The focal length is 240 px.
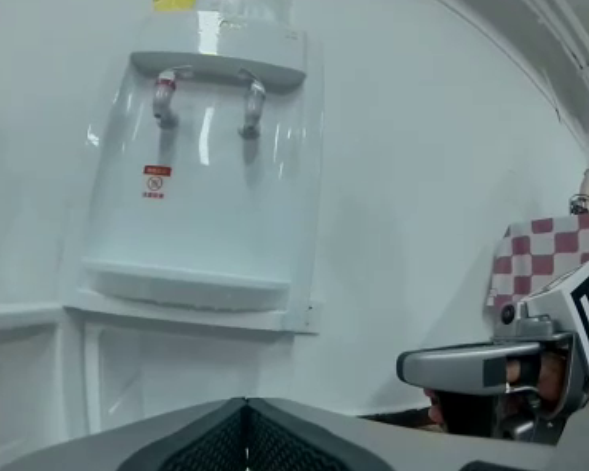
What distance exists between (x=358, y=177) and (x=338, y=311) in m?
0.360

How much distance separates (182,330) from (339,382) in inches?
19.66

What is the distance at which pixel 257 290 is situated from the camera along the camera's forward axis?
0.240 m

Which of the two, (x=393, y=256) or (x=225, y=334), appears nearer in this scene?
(x=225, y=334)

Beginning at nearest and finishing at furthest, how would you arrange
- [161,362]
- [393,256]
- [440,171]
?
1. [161,362]
2. [393,256]
3. [440,171]

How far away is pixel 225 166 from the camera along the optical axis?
0.300 m

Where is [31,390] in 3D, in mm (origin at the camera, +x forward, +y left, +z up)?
(135, 303, -170)

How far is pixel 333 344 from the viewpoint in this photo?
0.579 m

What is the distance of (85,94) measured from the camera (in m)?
0.404

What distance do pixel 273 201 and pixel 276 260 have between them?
76 mm

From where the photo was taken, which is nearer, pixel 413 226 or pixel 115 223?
pixel 115 223

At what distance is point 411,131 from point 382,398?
82.9 cm

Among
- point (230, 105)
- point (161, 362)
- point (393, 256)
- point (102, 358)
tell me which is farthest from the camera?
point (393, 256)

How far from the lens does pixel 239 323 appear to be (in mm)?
245

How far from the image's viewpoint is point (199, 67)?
0.944ft

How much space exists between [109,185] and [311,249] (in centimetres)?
25.8

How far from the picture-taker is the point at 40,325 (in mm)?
160

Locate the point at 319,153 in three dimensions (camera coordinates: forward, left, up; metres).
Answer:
(0.311, -0.033, 0.104)

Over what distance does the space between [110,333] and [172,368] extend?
0.193 metres

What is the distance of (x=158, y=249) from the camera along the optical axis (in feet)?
0.838

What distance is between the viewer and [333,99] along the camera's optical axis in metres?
0.691

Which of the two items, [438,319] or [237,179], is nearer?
[237,179]

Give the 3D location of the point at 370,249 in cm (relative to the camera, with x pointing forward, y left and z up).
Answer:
(64.7, -20.1, -3.3)
